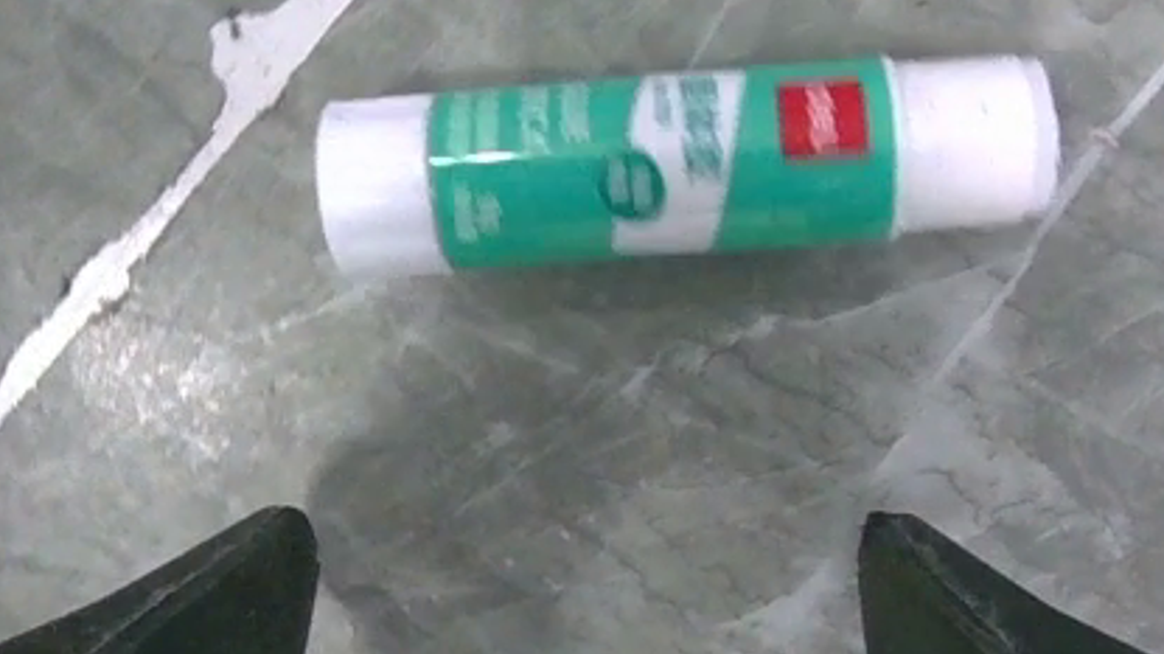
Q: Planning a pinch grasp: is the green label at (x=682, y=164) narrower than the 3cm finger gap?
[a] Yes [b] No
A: a
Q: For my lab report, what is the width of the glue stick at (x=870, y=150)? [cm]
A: 1.9cm.
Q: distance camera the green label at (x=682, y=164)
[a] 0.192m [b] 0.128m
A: b
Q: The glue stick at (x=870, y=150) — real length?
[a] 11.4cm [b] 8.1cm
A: b
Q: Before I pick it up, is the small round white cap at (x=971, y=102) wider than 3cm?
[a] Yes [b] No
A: b
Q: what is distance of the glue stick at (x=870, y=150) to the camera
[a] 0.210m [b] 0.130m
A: b
